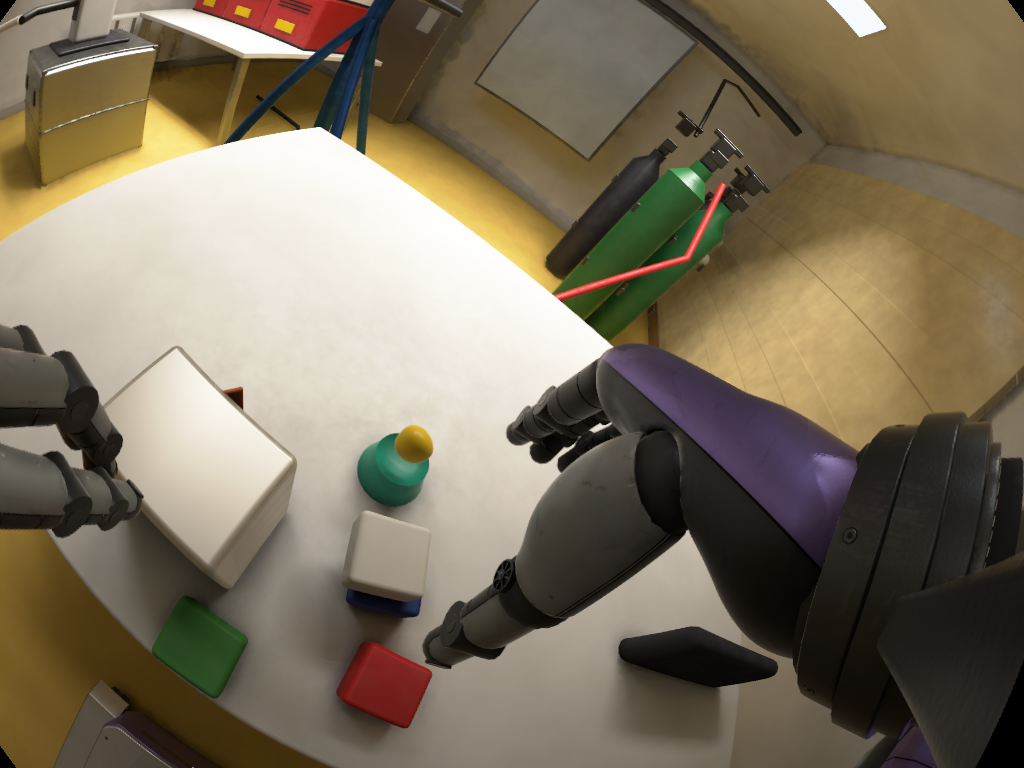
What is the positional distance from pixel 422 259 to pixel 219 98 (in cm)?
339.2

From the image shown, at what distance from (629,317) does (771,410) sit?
277.8 cm

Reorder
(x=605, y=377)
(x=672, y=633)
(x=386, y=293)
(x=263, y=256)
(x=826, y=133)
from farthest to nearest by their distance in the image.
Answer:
(x=826, y=133) → (x=386, y=293) → (x=263, y=256) → (x=672, y=633) → (x=605, y=377)

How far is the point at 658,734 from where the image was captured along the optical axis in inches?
19.51

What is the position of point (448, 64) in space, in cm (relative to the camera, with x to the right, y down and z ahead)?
(-72.9, -366.8, 320.8)

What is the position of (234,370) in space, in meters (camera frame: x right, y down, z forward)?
(-0.439, -0.021, 0.486)

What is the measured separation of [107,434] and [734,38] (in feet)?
15.220

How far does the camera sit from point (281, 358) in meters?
0.551

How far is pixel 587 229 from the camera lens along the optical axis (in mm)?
2804

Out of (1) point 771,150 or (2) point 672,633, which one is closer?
(2) point 672,633

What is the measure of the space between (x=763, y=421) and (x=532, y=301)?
106.2 cm

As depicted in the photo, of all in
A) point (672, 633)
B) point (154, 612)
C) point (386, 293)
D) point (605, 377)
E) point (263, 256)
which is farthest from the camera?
point (386, 293)

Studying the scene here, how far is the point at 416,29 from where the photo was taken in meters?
2.556

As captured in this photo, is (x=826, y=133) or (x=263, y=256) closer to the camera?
(x=263, y=256)

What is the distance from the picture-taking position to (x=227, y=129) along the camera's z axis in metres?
1.531

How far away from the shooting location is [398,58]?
279.5cm

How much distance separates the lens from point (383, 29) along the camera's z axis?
101.91 inches

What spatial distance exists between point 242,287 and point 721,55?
408.9 cm

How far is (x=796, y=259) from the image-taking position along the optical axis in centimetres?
209.5

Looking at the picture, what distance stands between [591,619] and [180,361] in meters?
0.748

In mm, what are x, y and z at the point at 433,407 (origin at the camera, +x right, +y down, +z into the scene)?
(-145, 43, 688)

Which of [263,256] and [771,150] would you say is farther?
[771,150]

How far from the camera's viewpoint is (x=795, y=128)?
230.7 cm
